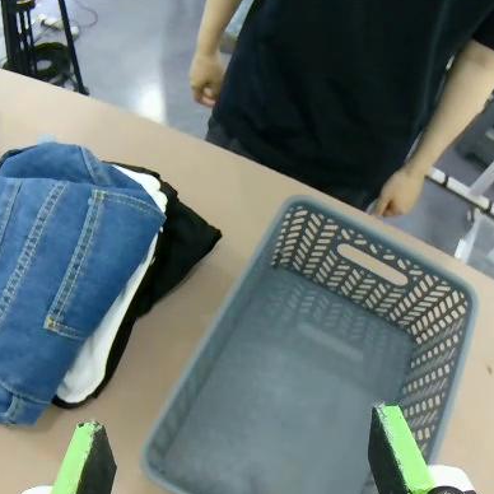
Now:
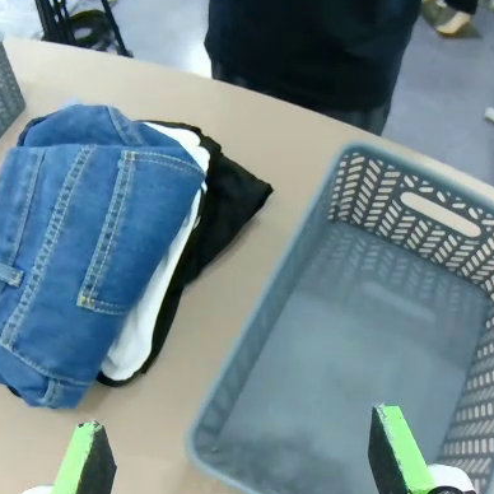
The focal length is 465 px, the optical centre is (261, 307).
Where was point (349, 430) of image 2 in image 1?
[284, 457]
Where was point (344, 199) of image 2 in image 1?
[286, 247]
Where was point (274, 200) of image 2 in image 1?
[221, 245]
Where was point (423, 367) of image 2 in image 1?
[352, 401]
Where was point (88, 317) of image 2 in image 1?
[52, 340]
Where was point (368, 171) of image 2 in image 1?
[310, 223]
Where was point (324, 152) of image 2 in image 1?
[270, 204]
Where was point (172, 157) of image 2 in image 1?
[138, 199]
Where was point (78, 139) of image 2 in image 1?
[50, 174]
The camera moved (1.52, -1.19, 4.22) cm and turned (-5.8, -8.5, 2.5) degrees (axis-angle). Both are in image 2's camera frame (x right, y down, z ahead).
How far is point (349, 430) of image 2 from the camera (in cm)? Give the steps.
Same point in image 1: (284, 457)
Lens distortion: too large to triangulate
Estimated depth ~ 42.4 cm
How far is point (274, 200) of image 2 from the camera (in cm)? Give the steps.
Same point in image 1: (221, 245)
Lens distortion: small
With the camera's turn undone = (221, 245) rotated by (5.8, 8.5, -2.5) degrees = (286, 197)
Parallax in x = 286 - 274 = 12 px
Pixels from centre = 286 - 261 = 25 px
Depth = (focal length * move right - pixels from centre * move ahead) / parallax = (465 * 1.52 - 25 * 4.22) / 12 = (706.8 - 105.5) / 12 = 601.3 / 12 = 50.1 cm
